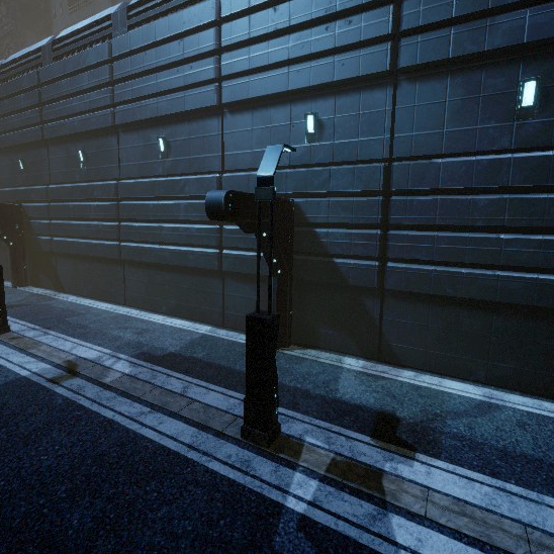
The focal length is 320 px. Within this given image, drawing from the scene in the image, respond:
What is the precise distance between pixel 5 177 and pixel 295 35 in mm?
20446

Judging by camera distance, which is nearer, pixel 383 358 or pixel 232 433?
pixel 232 433

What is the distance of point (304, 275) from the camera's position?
418 inches

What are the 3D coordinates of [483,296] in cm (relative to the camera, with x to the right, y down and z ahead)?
(526, 48, 824)

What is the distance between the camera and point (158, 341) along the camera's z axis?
11440 mm

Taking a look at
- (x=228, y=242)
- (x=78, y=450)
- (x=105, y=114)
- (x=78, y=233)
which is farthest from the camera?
(x=78, y=233)

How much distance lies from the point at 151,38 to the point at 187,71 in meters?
2.48

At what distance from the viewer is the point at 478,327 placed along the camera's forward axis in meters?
8.59

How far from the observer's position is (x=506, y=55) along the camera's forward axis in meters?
7.42

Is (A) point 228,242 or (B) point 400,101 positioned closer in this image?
(B) point 400,101

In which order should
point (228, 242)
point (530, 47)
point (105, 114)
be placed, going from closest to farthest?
point (530, 47)
point (228, 242)
point (105, 114)

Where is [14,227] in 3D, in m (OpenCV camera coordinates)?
(-15.32, -2.91, 18.83)

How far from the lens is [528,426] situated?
704cm

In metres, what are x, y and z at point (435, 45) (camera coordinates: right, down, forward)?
(4.00, -5.85, 7.91)

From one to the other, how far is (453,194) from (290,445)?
724 centimetres

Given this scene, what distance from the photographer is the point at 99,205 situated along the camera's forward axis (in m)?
15.4

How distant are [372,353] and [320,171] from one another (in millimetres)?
5843

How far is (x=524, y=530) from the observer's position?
468cm

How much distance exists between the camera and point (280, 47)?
9.89m

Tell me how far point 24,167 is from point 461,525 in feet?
80.2

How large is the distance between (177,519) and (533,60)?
37.6 feet

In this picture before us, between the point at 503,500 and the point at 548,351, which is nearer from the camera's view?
the point at 503,500

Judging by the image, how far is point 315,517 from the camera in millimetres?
4851
